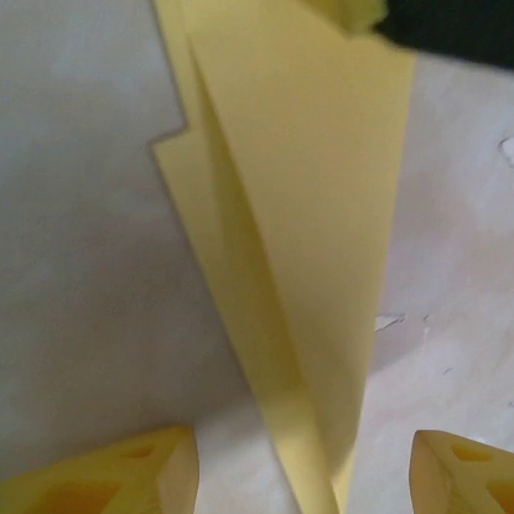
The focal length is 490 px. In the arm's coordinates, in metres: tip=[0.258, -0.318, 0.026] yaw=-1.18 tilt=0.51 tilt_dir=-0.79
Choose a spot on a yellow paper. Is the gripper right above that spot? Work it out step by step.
Yellow paper: pixel (309, 222)
Going straight down, the gripper lands at: (281, 425)
Offset right in the image ~ 0.006 m
Offset up in the image ~ 0.043 m
Image right, in the arm's axes = (cos(yaw), sin(yaw)) = (cos(-1.18), sin(-1.18)) = (0.381, -0.925)
Image up, in the arm's axes = (-sin(yaw), cos(yaw)) = (0.925, 0.381)
Move = offset right * image right + offset up * image up = 0.006 * (0.381, -0.925) + 0.043 * (0.925, 0.381) = (0.042, 0.011) m
New position = tip + move = (0.258, -0.318) + (0.042, 0.011) = (0.300, -0.307) m
Length of the move = sqrt(0.042**2 + 0.011**2) = 0.043 m
Lined up (within 0.02 m)? 0.043 >= 0.02, so no
